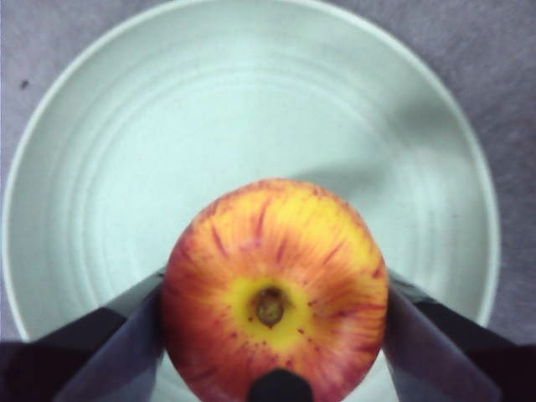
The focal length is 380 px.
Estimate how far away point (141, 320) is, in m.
0.098
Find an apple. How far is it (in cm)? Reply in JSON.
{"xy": [275, 286], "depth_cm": 9.5}
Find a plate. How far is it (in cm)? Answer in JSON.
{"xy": [251, 101], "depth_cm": 17.5}
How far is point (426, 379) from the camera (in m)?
0.093
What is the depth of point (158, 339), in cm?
11.0
